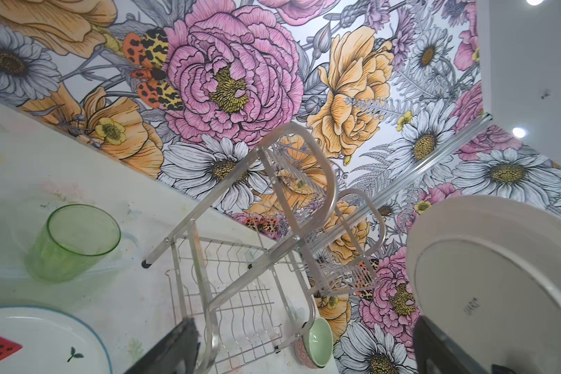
Input: Is the steel dish rack @ (226, 295) or the white fruit-print plate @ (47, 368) nearer my end effector?
Output: steel dish rack
